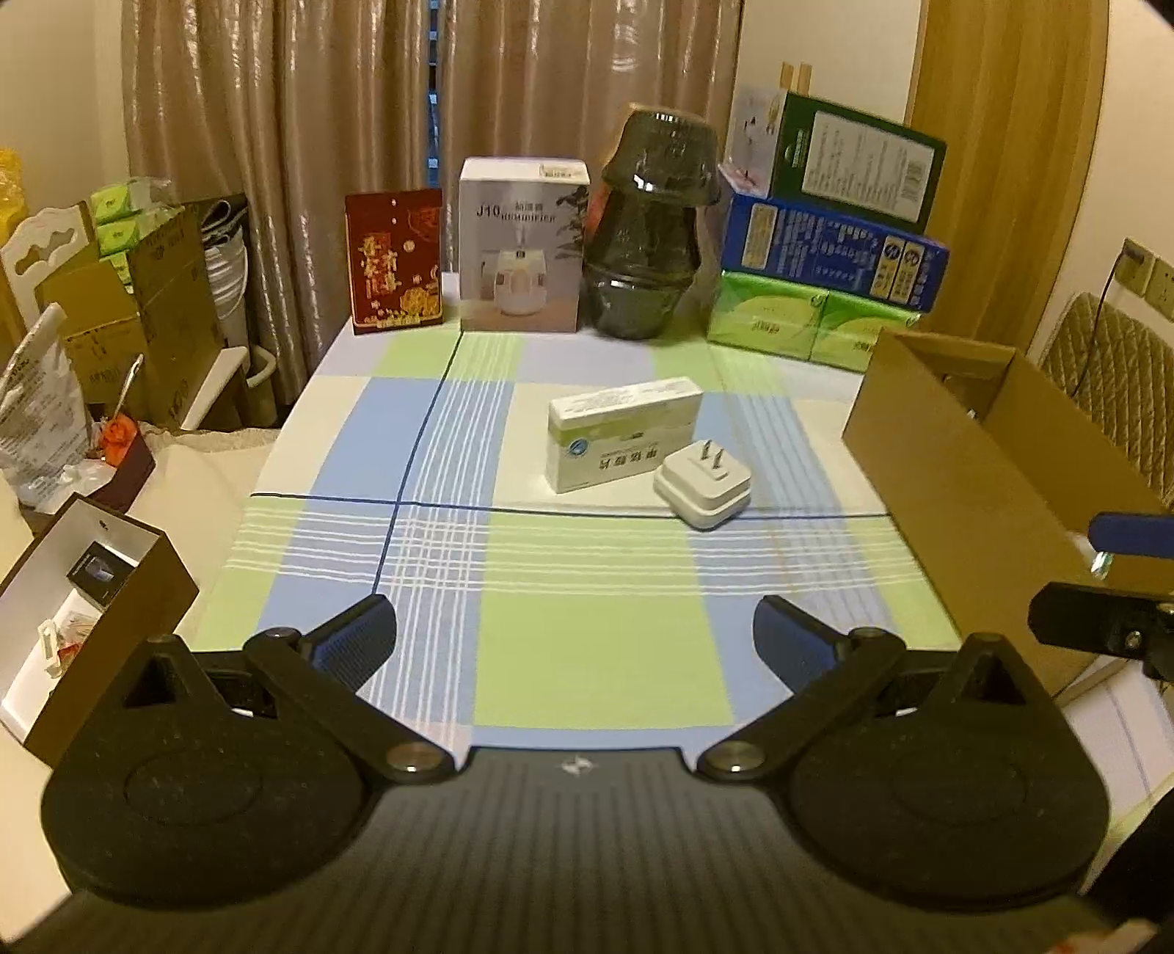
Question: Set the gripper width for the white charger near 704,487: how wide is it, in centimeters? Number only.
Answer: 6.7

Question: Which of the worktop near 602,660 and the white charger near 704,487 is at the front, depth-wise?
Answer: worktop

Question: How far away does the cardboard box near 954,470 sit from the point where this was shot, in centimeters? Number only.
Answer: 33.2

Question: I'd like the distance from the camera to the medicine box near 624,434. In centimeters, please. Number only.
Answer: 39.6

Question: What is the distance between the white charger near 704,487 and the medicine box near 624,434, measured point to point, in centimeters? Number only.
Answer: 6.9

